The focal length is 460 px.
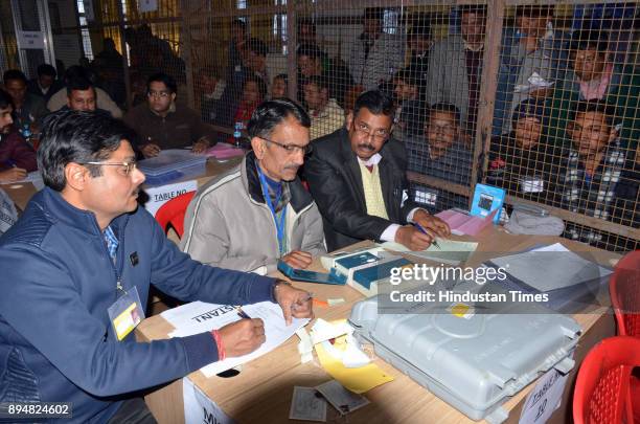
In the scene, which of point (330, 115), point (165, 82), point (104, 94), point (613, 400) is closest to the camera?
point (613, 400)

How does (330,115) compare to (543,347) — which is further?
(330,115)

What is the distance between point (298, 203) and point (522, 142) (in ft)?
4.21

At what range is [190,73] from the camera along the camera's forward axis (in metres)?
4.80

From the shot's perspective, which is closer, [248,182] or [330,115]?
[248,182]

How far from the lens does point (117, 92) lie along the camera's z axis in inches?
261

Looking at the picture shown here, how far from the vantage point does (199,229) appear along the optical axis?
195cm

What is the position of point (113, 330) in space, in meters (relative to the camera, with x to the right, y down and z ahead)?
(-0.64, 0.37, 1.43)

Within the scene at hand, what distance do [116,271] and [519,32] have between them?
7.45ft

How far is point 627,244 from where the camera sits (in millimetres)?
2410

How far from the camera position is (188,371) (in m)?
1.26

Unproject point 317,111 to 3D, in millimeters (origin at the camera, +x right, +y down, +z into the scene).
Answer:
(-21, -803, 3693)

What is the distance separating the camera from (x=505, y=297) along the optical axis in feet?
4.75

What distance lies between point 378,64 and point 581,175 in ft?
4.95

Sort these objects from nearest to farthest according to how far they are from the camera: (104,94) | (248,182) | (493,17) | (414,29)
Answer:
(248,182) → (493,17) → (414,29) → (104,94)

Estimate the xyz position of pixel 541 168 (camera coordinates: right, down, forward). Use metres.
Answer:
(1.19, -0.24, 2.48)

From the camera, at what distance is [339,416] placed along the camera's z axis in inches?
44.8

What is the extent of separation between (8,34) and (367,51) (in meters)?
7.08

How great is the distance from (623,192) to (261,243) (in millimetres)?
1759

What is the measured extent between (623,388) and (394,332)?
2.12ft

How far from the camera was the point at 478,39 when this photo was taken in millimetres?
2615

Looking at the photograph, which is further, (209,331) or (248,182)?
(248,182)

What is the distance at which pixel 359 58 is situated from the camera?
3.37 m
